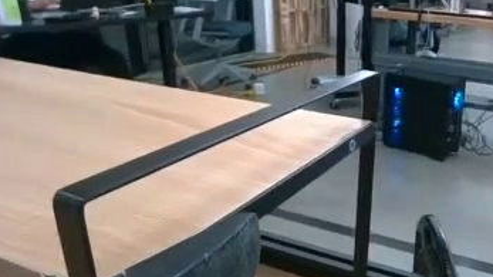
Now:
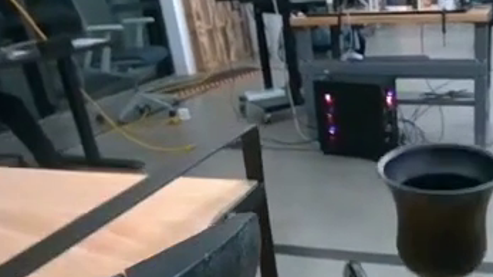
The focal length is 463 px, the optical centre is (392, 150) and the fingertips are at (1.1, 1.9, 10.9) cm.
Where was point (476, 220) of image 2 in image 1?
out of view
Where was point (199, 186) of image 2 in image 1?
[319, 117]
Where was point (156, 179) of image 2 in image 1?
[279, 108]
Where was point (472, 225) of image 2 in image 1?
out of view
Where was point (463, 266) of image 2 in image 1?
out of view
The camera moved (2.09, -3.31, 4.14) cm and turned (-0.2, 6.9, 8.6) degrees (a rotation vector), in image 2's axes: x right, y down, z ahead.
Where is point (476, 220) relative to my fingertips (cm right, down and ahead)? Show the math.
Same point in image 1: out of view, so can't triangulate
Depth ~ 11.0 cm
Right of the camera = (x - centre x) * depth / focal length = (476 - 392) * 11.0 / 463 = 2.0 cm
Down from the camera = (y - centre y) * depth / focal length = (220 - 150) * 11.0 / 463 = 1.7 cm
From the fingertips = (right, down, depth) - fingertips = (2.0, 1.7, 11.0) - (1.1, 1.9, 10.9) = (0.9, -0.2, 0.1) cm
Would closing now pinch that exact spot? yes
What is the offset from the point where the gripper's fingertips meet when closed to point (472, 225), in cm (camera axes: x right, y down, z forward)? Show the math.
Same point in image 1: out of view, so can't triangulate
Depth ~ 11.0 cm
Right of the camera = (x - centre x) * depth / focal length = (472 - 392) * 11.0 / 463 = 1.9 cm
Down from the camera = (y - centre y) * depth / focal length = (225 - 150) * 11.0 / 463 = 1.8 cm
From the fingertips = (right, down, depth) - fingertips = (1.9, 1.8, 11.0) - (1.1, 1.9, 10.9) = (0.8, -0.1, 0.1) cm
Would closing now pinch that exact spot? yes
